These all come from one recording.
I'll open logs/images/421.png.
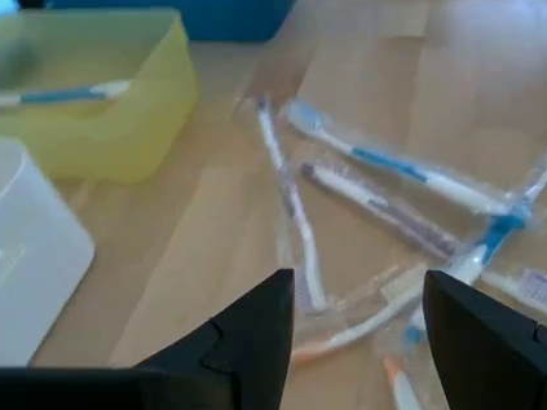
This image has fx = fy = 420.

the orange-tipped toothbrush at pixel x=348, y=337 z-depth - 207 millimetres.
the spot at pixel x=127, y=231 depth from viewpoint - 293 millimetres.
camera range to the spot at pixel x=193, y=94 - 357 millimetres.
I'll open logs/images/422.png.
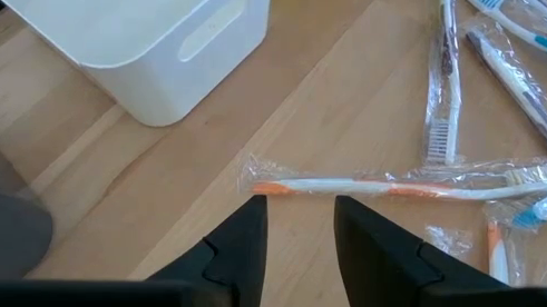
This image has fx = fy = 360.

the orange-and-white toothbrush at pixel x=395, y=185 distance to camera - 217 millimetres.
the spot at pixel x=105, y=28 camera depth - 274 millimetres.
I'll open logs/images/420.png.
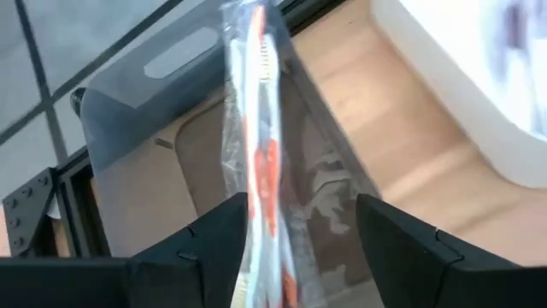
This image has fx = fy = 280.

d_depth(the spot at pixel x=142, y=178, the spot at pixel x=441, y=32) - 56 millimetres.
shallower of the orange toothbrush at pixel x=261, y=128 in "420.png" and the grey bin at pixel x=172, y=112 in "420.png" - The orange toothbrush.
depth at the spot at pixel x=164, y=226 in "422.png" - 218 millimetres.
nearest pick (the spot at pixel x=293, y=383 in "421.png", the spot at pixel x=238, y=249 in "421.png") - The spot at pixel x=293, y=383 in "421.png".
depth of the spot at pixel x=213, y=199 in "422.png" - 224 millimetres.
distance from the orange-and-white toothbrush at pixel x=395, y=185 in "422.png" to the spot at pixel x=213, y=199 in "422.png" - 111 millimetres.
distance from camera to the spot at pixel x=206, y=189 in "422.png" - 227 millimetres.
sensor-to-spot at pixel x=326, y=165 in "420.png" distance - 205 millimetres.
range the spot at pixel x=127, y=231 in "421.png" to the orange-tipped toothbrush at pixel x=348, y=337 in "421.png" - 168 millimetres.
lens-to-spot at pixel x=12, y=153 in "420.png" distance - 1561 millimetres.
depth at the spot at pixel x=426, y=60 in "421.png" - 340 millimetres.
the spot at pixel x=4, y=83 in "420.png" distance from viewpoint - 1717 millimetres.
